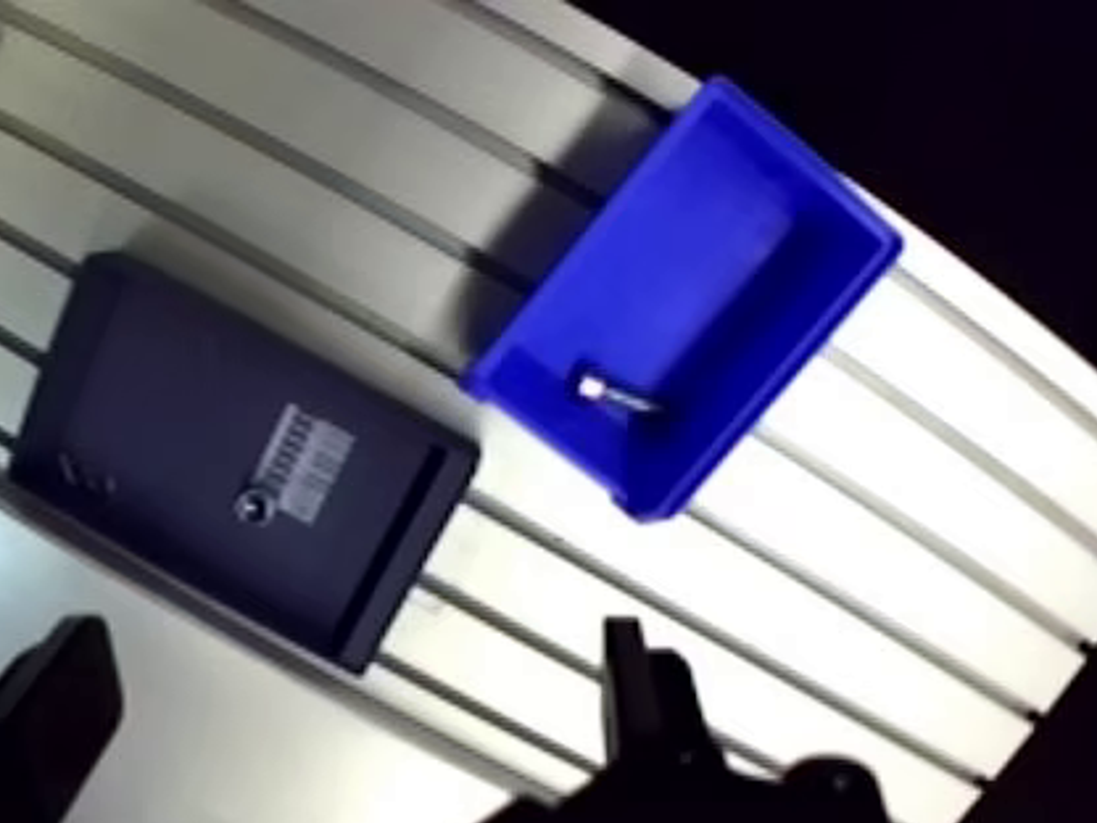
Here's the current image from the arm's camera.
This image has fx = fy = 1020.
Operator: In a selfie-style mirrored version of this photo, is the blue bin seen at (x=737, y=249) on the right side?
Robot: no
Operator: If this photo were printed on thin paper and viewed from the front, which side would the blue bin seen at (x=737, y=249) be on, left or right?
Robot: right
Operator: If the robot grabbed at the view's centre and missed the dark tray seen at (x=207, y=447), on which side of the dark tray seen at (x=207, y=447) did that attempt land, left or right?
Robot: right
